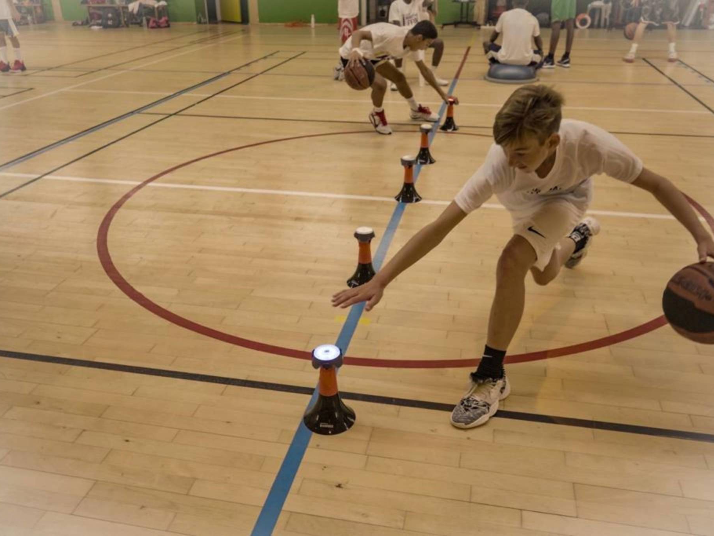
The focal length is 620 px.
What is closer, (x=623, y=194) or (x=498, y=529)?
(x=498, y=529)

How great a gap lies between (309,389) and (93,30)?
17702 millimetres

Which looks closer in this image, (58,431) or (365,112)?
(58,431)

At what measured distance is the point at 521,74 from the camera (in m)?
9.51

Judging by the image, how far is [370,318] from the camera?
3.46 m

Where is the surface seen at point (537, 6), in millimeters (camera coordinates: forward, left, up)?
(16125, -4693, 6801)

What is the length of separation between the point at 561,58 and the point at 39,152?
28.8 ft

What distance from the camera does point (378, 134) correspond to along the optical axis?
7.01 meters

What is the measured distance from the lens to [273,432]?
2.62 meters

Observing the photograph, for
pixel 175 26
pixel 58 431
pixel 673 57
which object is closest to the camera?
pixel 58 431

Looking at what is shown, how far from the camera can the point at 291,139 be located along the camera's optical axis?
22.6 ft

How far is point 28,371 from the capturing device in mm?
3037

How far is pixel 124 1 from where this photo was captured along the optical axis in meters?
17.7

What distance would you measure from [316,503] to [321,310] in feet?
4.62

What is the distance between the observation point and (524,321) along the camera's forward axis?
3.40 meters

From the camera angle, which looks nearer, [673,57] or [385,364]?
[385,364]

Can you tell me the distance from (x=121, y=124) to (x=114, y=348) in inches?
202

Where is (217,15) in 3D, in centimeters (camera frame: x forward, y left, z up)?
(1881, 423, 766)

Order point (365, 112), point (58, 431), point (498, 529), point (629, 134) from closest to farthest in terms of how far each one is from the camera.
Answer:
1. point (498, 529)
2. point (58, 431)
3. point (629, 134)
4. point (365, 112)

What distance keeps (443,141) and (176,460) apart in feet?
16.5

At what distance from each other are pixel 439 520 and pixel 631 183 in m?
1.54

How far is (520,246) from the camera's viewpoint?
2.65 meters

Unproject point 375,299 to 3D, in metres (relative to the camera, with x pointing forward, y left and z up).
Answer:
(2.30, -0.07, -0.12)
